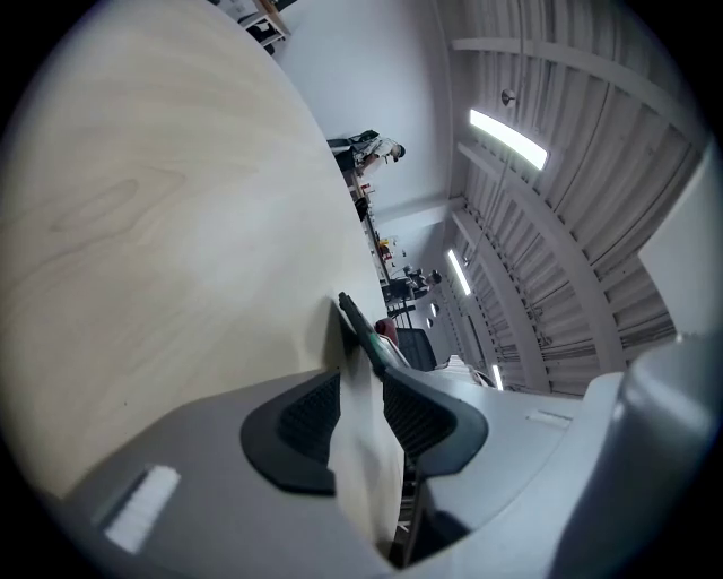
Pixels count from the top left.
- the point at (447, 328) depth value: 4814 millimeters
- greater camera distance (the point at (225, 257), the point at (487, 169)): The point at (487, 169)
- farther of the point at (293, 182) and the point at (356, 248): The point at (356, 248)
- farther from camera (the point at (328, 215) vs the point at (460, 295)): The point at (460, 295)
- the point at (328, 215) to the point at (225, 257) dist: 236 millimeters
